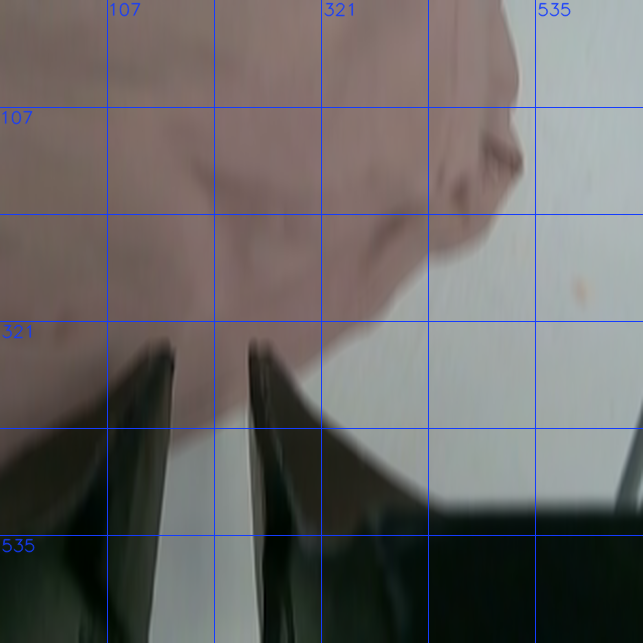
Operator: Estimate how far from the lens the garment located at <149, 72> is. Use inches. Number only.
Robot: 7
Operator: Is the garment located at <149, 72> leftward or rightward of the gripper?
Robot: left
